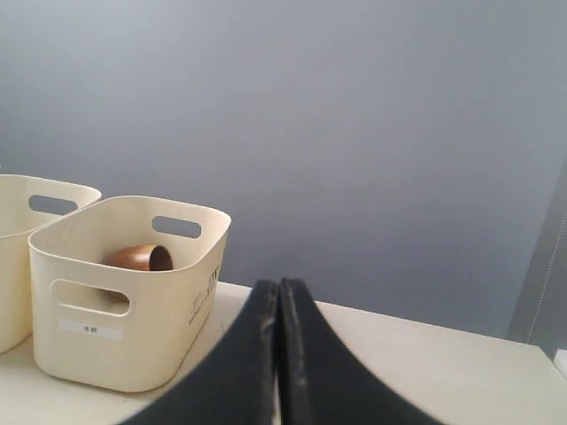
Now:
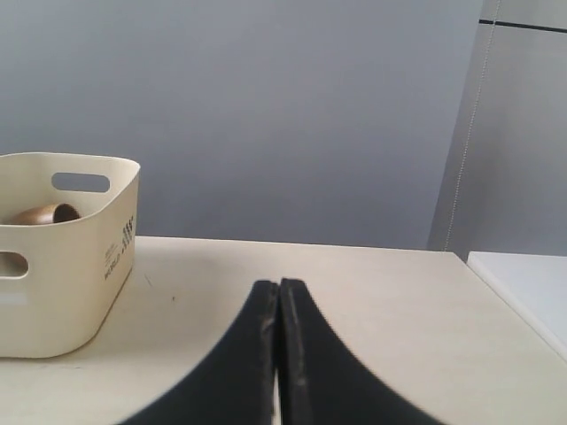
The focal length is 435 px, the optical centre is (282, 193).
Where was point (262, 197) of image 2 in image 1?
[335, 256]
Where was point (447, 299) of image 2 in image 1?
[527, 400]
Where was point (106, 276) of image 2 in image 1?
[190, 322]
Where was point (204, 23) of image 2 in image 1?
[301, 89]
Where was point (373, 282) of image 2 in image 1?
[446, 367]
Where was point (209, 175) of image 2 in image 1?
[287, 228]
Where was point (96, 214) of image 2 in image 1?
[192, 266]
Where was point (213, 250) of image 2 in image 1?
hidden
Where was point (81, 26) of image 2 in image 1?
[193, 84]
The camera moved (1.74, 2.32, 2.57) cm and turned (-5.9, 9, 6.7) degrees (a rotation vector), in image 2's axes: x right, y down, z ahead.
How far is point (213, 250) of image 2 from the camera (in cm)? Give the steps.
Same point in image 1: hidden, so can't triangulate
Estimated depth ≈ 65.4 cm
